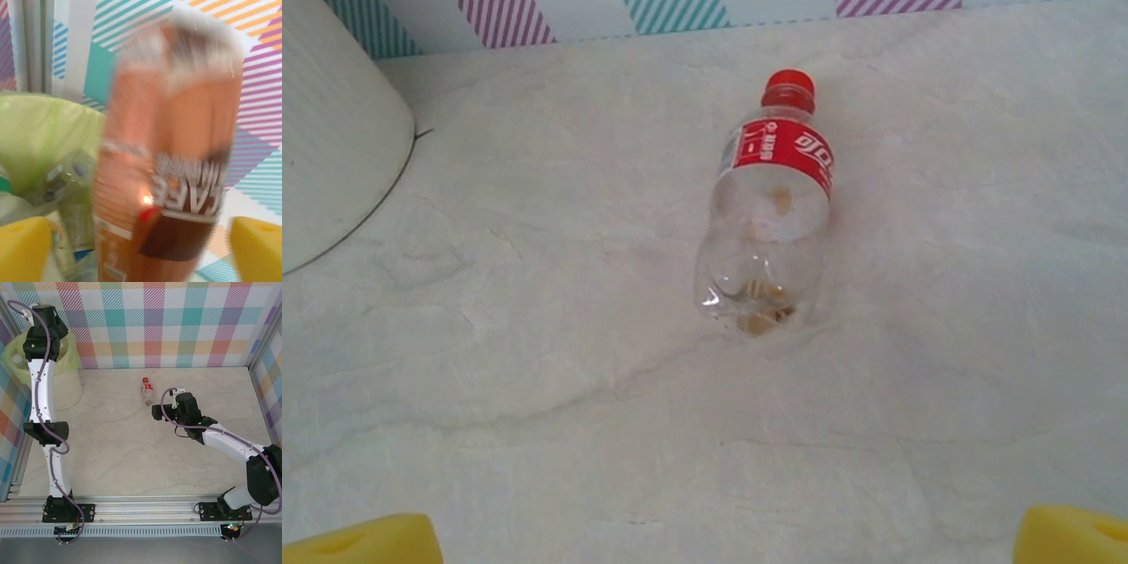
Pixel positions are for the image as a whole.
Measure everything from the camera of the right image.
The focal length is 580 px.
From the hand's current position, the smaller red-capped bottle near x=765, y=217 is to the right.
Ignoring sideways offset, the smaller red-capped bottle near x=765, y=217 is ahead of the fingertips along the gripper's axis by 19.3 cm.
